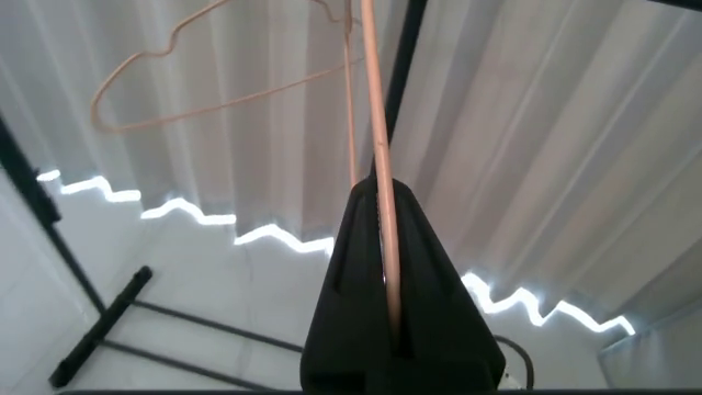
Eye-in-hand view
> distance camera pixel (117, 298)
111.4 cm.
> What is the depth value of pixel (169, 328)?
110.8 cm.
> What depth would a depth sensor at the camera report for pixel (215, 149)?
122.9 cm.
> What's the distance from my viewpoint to pixel (53, 23)?
103.3 cm.
> What depth would a depth sensor at the camera report for pixel (123, 105)?
116.0 cm.
> does pixel (185, 92) exceed 210 cm in distance from the camera
No.
> So how far away from us is pixel (444, 204) in this picture?
116.0 cm.
